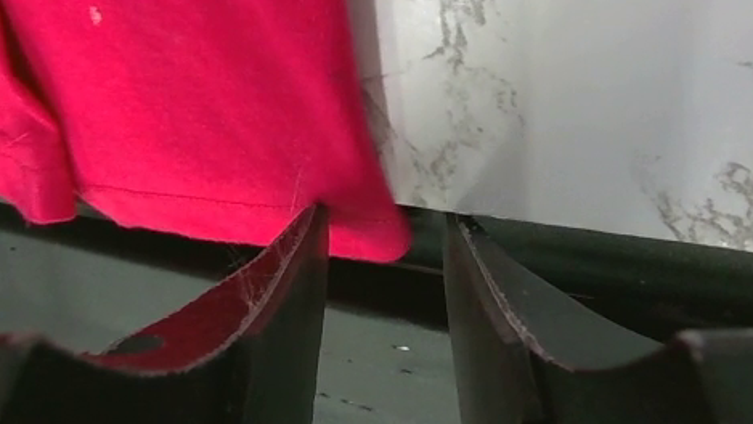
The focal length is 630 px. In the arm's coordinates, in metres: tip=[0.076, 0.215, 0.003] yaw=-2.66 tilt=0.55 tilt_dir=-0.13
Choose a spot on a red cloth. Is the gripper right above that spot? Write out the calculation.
Red cloth: at (114, 20)
Where the gripper would land: (383, 221)
Error right in the image ≈ -0.062 m
Error up in the image ≈ 0.044 m
Image right, in the arm's axes = (cos(yaw), sin(yaw)) = (cos(-2.66), sin(-2.66)) = (-0.886, -0.463)
Image up, in the arm's axes = (-sin(yaw), cos(yaw)) = (0.463, -0.886)
Move = error right * image right + error up * image up = -0.062 * (-0.886, -0.463) + 0.044 * (0.463, -0.886) = (0.075, -0.010) m
New position = tip + move = (0.076, 0.215) + (0.075, -0.010) = (0.151, 0.205) m
Distance to move = sqrt(0.075^2 + (-0.010)^2) = 0.076 m
Lined up (within 0.02 m)? 0.076 >= 0.02, so no
